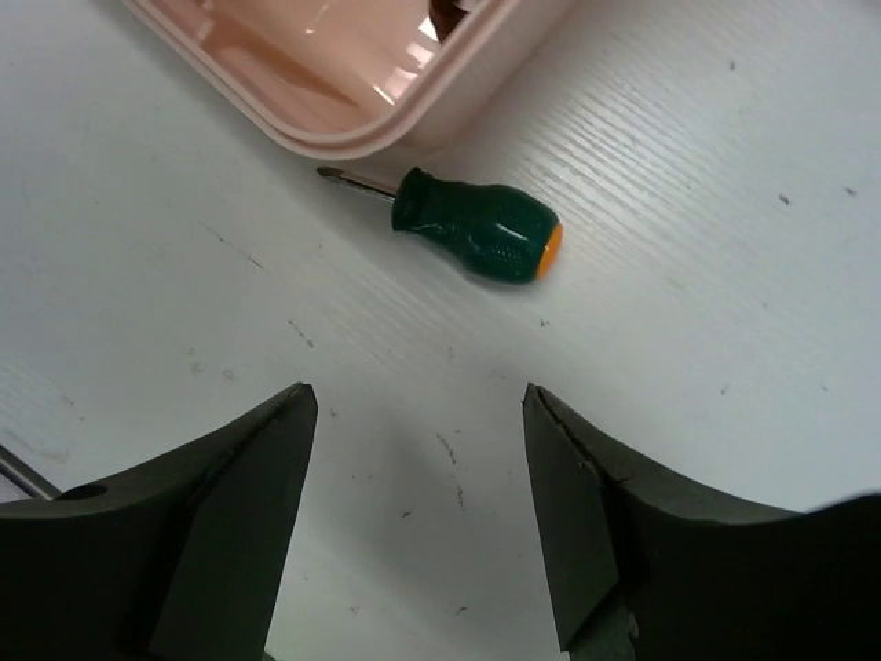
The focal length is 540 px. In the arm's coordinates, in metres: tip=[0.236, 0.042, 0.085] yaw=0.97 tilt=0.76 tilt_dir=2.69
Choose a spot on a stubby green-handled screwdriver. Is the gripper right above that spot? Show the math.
Stubby green-handled screwdriver: at (503, 234)
Where the gripper would land: (451, 354)
Gap right in the image ≈ 0.021 m
Gap up in the image ≈ 0.047 m
Image right, in the arm's axes = (cos(yaw), sin(yaw)) = (cos(0.97), sin(0.97)) = (0.565, 0.825)
Image up, in the arm's axes = (-sin(yaw), cos(yaw)) = (-0.825, 0.565)
Move = gap right × image right + gap up × image up = 0.021 × (0.565, 0.825) + 0.047 × (-0.825, 0.565) = (-0.027, 0.044) m
Target = tip + move = (0.236, 0.042) + (-0.027, 0.044) = (0.209, 0.086) m
Distance to move = √((-0.027)² + 0.044²) = 0.052 m
Lined up (within 0.02 m)? 0.052 ≥ 0.02, so no
